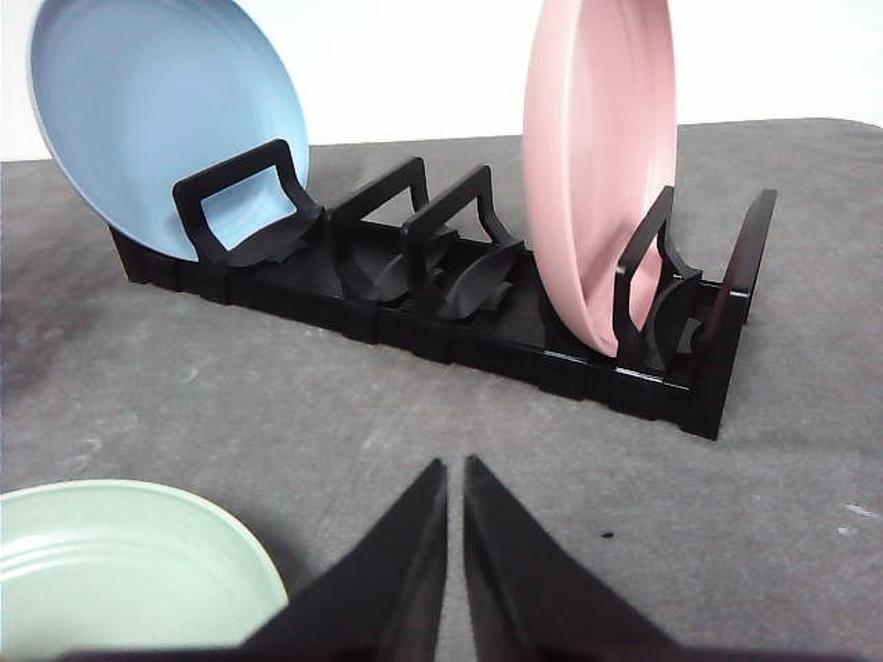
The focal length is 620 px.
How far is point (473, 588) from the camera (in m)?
0.102
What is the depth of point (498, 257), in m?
0.398
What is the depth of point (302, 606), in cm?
7.4
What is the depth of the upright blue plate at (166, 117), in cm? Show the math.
Physical size: about 19.0 cm
Edge pixels: (40, 130), (305, 130)
Apparent size = 305 - 40 = 265 px
Distance = focal length * physical size / apparent size = 620 * 19.0 / 265 = 44.5 cm
